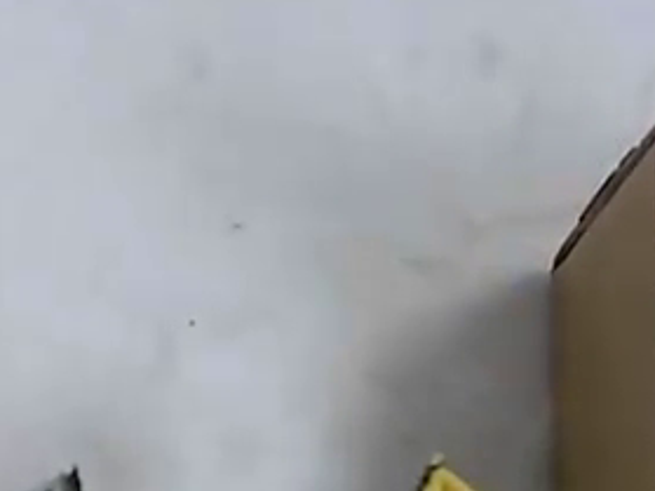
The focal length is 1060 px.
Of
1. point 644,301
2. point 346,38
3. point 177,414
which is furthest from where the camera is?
point 346,38

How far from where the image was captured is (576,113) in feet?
0.718

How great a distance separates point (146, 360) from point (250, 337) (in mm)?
19

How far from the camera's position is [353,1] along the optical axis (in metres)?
0.224

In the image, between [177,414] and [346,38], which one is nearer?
[177,414]

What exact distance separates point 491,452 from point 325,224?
0.167 ft

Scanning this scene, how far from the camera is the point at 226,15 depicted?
0.718 ft

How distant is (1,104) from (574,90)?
11.2cm

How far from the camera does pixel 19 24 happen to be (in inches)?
8.34

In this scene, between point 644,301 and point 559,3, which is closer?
point 644,301

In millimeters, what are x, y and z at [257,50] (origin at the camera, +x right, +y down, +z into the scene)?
(-14, -39, 216)

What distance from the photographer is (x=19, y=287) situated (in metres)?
0.187

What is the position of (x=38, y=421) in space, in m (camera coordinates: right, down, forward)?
(-0.050, 0.030, 0.177)

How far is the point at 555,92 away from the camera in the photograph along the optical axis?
22.0 centimetres

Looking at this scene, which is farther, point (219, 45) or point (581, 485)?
point (219, 45)

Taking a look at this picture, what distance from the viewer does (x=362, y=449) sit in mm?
183

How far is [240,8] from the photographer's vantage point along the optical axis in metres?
0.220

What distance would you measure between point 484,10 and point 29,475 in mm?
130

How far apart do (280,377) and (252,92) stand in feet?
0.193

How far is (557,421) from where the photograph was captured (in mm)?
188

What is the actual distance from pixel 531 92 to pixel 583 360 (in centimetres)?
6.5

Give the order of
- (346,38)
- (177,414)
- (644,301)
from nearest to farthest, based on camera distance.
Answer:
(644,301), (177,414), (346,38)

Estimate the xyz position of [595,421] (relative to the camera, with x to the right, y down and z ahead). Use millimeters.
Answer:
(40, 27, 166)
